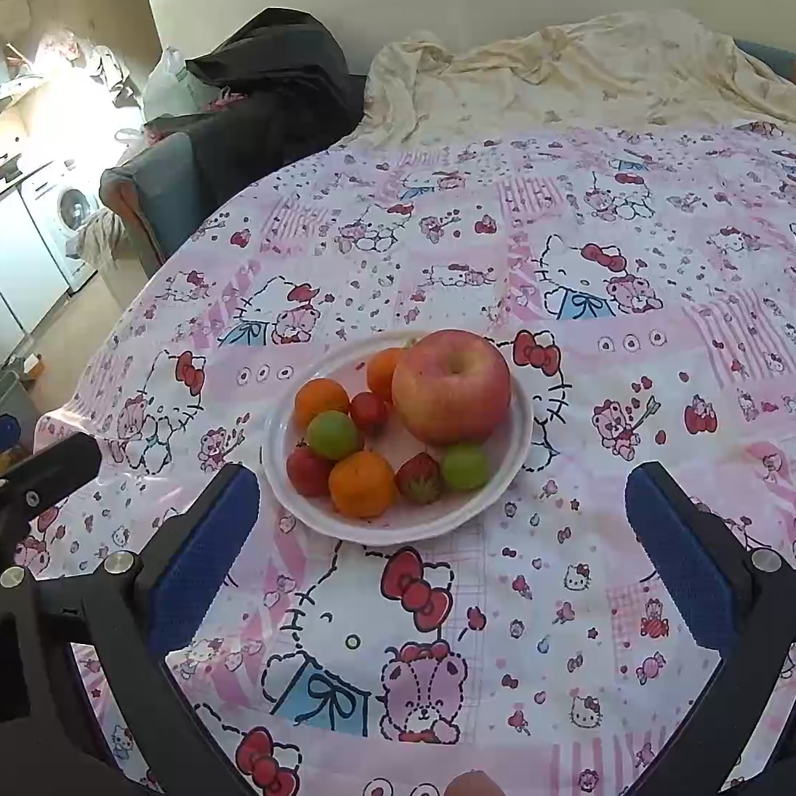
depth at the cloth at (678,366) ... 30.9 centimeters
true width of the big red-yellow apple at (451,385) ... 8.0 centimeters
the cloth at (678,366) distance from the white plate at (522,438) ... 13.6 centimeters
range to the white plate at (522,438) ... 29.5 centimeters
